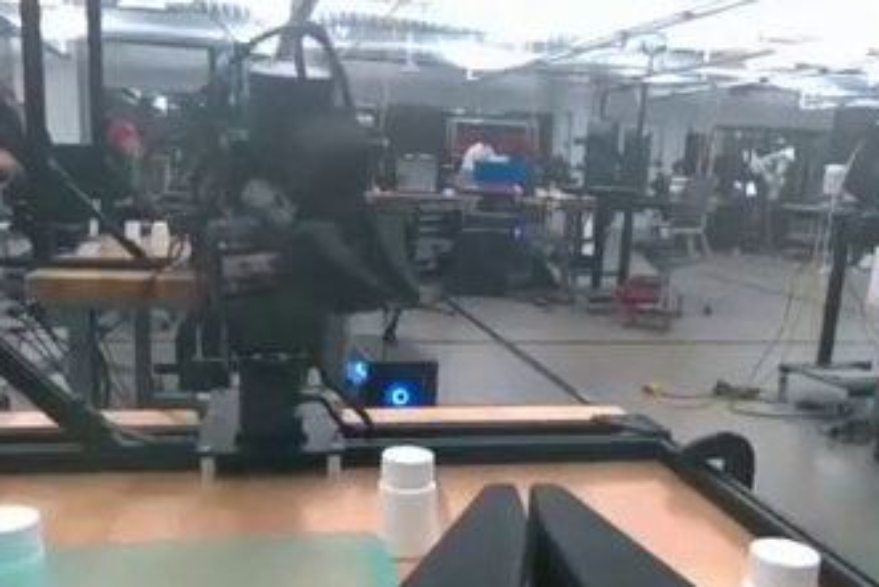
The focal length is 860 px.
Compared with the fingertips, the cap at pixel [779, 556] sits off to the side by 172 mm right.
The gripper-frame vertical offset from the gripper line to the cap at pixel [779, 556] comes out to 186 mm down.
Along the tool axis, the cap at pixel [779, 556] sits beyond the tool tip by 310 mm.
